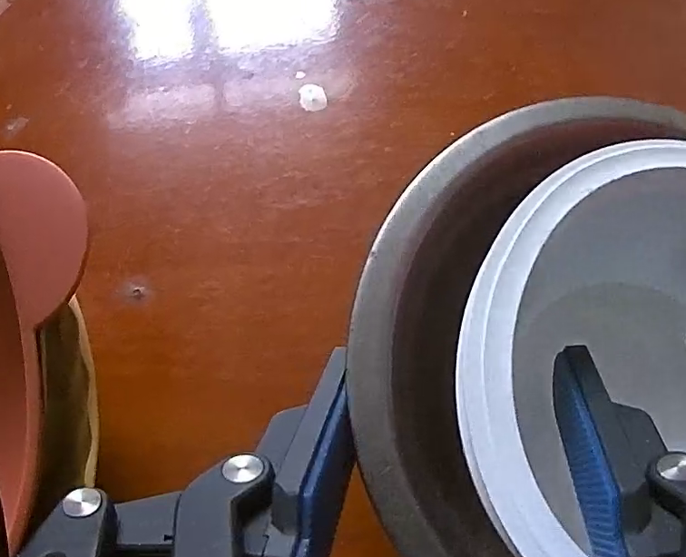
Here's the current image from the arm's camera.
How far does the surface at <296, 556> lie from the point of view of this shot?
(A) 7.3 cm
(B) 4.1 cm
(A) 7.3 cm
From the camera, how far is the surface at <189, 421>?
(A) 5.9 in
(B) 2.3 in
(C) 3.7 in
(A) 5.9 in
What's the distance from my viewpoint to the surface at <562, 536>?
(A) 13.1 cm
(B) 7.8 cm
(B) 7.8 cm
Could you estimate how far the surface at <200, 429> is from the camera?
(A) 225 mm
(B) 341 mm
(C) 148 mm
(C) 148 mm
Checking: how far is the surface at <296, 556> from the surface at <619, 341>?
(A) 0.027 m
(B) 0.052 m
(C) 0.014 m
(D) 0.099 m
(D) 0.099 m
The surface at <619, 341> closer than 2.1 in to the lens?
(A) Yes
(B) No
(B) No
